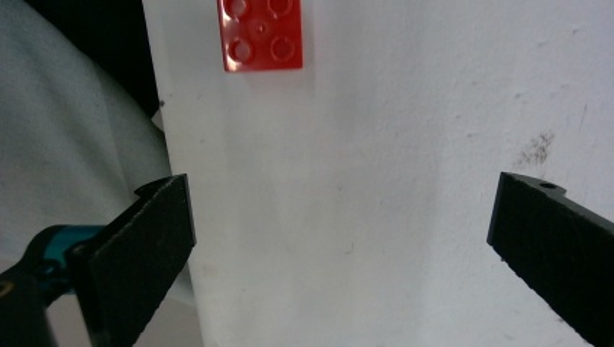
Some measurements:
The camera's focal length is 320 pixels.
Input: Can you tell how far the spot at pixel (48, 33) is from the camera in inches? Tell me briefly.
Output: Depth: 8.7 inches.
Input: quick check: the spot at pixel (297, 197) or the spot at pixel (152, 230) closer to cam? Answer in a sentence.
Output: The nearer one is the spot at pixel (152, 230).
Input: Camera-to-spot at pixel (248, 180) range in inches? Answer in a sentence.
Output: It's roughly 7.1 inches from the lens.
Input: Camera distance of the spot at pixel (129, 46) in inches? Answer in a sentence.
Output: I'd say 9.4 inches.
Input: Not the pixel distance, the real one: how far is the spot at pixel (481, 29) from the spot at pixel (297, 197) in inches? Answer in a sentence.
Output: I'd say 5.4 inches.
